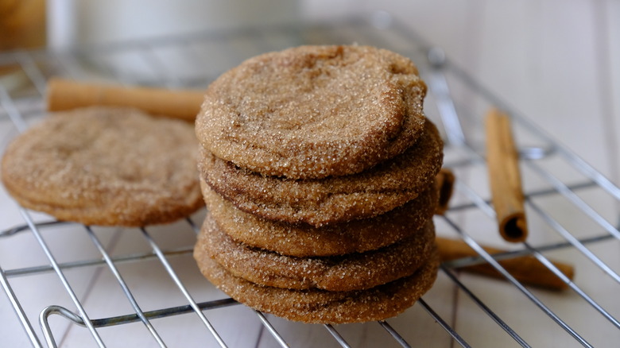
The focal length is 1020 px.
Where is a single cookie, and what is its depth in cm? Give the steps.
Pixel: (323, 298)
Opposite edges: (203, 274), (418, 298)
Apparent size = √((418 - 203)² + (298 - 274)²) = 216 px
Actual size ≈ 6.9 cm
Distance from the camera = focal length × actual size / apparent size = 1020 × 6.9 / 216 = 32.6 cm
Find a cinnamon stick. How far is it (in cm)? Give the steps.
Pixel: (123, 98)
Opposite edges: (47, 92), (201, 103)
Apparent size = √((201 - 47)² + (103 - 92)²) = 154 px
Actual size ≈ 6.9 cm
Distance from the camera = focal length × actual size / apparent size = 1020 × 6.9 / 154 = 45.7 cm
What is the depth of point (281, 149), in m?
0.308
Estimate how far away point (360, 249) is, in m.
0.319
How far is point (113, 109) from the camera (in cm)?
44.7
